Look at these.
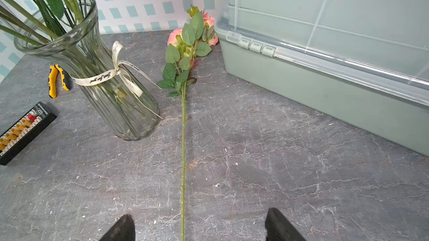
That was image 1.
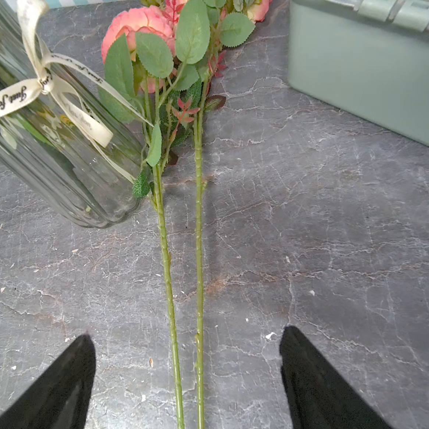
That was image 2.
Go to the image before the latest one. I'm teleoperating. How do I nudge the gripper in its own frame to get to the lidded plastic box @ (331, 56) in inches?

6.9 inches to the right / 2.4 inches up / 7.3 inches forward

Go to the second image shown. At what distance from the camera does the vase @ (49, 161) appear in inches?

7.0 inches

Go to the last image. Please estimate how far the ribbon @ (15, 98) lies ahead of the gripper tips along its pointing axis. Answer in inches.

3.2 inches

